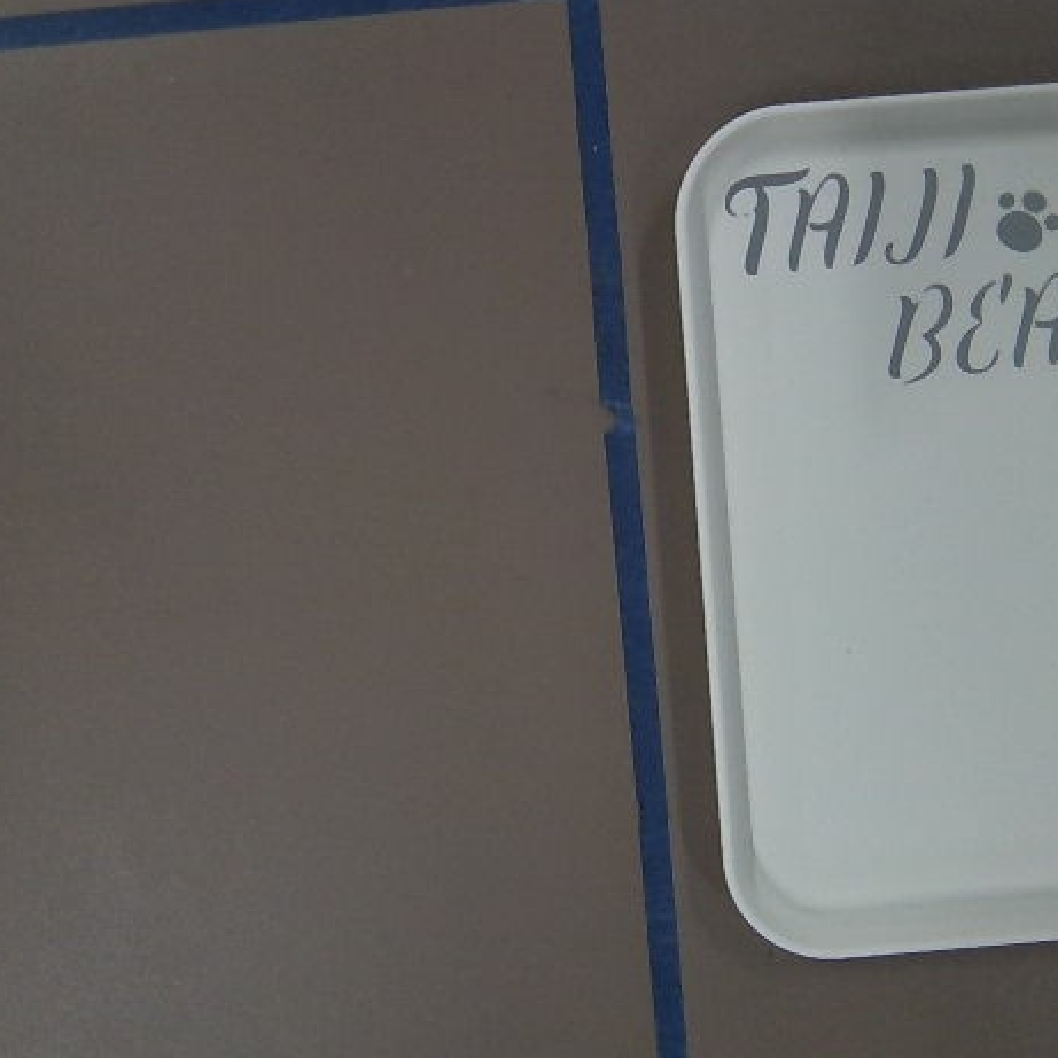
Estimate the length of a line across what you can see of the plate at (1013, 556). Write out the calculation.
Physical span ~ 27.0 cm
Edges: (977, 91), (1041, 943)
Apparent span = sqrt((1041 - 977)**2 + (943 - 91)**2) = 854 px
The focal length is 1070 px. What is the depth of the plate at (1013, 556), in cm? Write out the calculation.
Depth = focal length * physical span / apparent span = 1070 * 27.0 / 854 = 33.8 cm
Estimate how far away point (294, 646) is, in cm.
34.5
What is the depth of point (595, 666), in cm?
34.4
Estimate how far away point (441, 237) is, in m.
0.34
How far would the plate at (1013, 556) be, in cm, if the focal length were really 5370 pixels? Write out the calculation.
Depth = focal length * physical span / apparent span = 5370 * 27.0 / 854 = 169.8 cm
